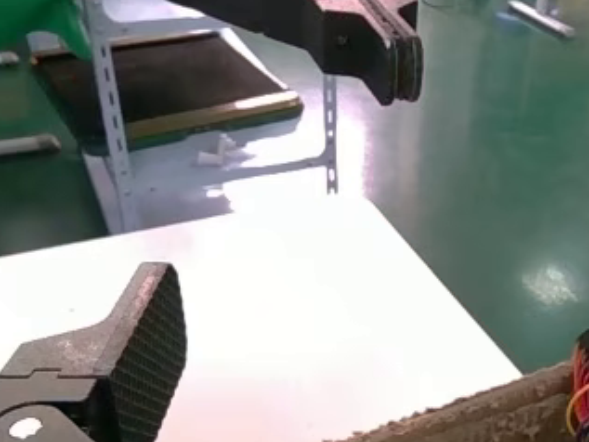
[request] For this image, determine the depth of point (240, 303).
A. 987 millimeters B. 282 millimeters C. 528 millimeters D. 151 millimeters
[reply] A
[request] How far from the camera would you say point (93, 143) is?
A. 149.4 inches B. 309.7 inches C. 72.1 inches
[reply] C
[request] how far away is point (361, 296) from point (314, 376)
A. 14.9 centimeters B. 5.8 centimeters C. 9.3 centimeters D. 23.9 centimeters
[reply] A
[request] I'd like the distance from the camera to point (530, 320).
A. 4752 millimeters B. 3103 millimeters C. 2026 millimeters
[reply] C
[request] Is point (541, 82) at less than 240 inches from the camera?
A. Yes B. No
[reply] A
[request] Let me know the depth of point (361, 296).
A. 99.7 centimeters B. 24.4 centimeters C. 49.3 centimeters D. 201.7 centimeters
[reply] A
